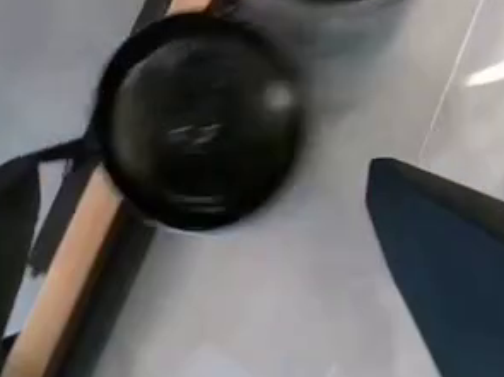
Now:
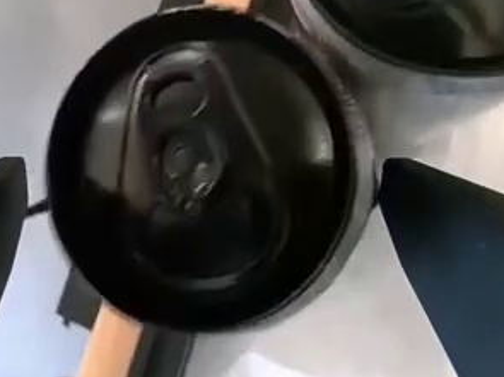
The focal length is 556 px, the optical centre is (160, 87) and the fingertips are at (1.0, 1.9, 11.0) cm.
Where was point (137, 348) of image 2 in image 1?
[82, 292]
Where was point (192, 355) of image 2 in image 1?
[123, 310]
